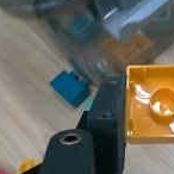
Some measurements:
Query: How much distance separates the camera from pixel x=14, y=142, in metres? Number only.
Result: 0.252
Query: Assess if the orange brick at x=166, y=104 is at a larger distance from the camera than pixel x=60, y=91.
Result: no
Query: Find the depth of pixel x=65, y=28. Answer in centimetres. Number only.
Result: 14.8
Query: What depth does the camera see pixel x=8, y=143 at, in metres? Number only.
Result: 0.254
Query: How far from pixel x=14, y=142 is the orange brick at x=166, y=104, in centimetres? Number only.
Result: 19.0
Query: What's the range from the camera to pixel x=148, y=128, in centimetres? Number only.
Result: 8.6
